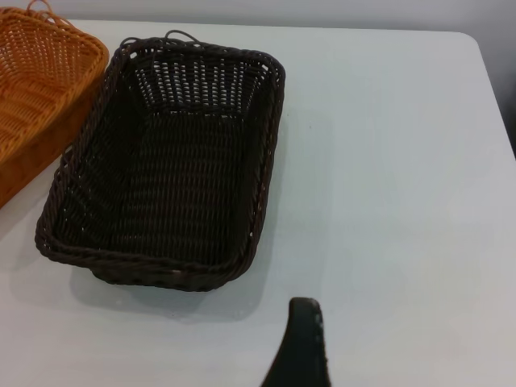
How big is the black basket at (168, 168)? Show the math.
Physical span ≈ 29.7 cm
Opposite edges: (134, 285), (198, 41)
Span in the image = √((198 - 134)² + (285 - 41)²) = 252 px
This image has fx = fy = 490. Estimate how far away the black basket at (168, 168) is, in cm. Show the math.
Depth = focal length × physical span / span in the image = 490 × 29.7 / 252 = 57.8 cm
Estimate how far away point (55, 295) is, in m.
0.510
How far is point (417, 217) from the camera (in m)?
0.563
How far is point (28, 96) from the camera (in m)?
0.672
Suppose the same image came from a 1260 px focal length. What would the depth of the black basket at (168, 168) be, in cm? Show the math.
Depth = focal length × physical span / span in the image = 1260 × 29.7 / 252 = 148.5 cm
